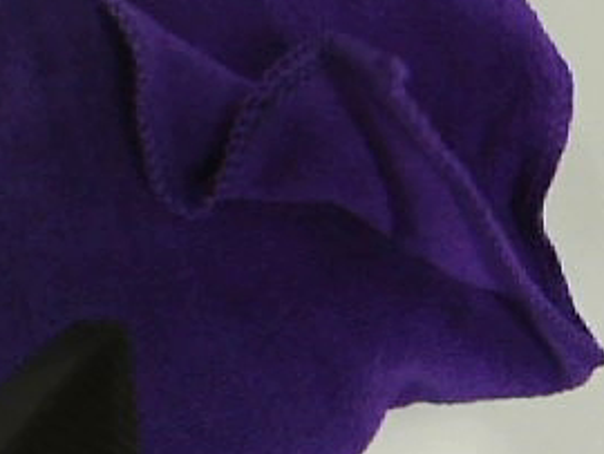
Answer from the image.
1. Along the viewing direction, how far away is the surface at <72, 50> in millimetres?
199
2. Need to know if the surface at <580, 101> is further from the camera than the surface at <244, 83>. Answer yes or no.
Yes.
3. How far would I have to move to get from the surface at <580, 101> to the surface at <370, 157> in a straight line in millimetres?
85
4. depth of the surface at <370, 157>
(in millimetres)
227
